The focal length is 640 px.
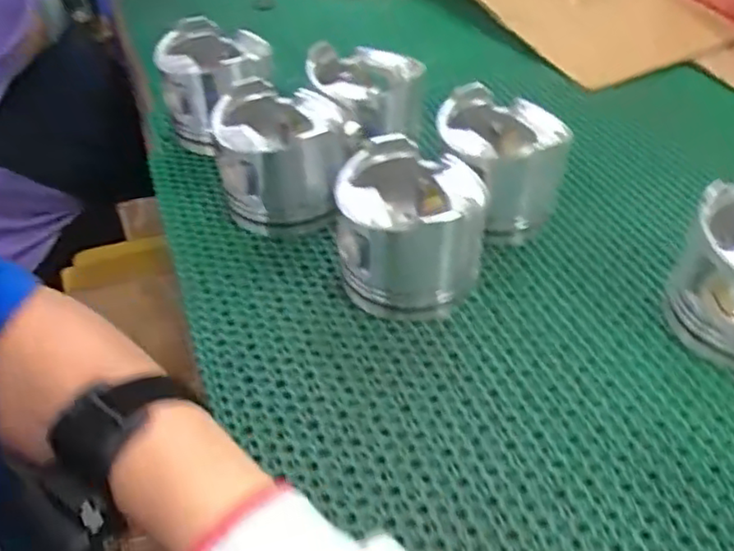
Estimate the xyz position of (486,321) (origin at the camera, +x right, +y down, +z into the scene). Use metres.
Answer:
(0.092, 0.035, 0.491)

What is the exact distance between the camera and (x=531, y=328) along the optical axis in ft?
1.598

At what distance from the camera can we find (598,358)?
467mm

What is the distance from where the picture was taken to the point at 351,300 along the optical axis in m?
0.509

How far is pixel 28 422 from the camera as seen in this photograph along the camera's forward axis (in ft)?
0.916

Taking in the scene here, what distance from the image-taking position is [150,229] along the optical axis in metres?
0.862

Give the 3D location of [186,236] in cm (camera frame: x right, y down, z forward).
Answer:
(-15.6, -3.4, 56.0)

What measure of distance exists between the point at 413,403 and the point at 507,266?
16.3 cm

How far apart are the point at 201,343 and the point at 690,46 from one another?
777mm

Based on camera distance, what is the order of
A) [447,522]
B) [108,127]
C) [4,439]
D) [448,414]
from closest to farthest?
1. [4,439]
2. [447,522]
3. [448,414]
4. [108,127]

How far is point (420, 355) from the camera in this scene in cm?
46.8

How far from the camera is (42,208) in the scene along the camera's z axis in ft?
2.757

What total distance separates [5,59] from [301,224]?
36.6 cm

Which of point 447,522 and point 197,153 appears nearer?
point 447,522

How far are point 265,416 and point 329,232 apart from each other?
19.2 centimetres

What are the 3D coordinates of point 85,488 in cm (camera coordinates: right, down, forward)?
(-12.1, 9.2, 28.0)

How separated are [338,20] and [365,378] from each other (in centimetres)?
68.4

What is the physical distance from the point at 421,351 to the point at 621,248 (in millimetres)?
225

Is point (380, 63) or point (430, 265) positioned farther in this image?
point (380, 63)

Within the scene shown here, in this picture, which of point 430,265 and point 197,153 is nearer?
point 430,265

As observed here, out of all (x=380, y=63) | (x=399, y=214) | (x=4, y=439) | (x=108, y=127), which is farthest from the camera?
(x=108, y=127)

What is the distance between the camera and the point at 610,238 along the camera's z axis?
1.882ft

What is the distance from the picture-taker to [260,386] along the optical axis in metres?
0.447
